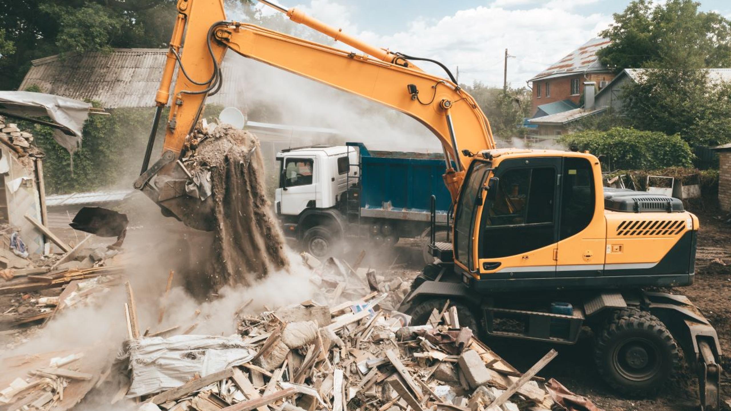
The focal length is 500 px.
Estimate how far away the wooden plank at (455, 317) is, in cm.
607.8
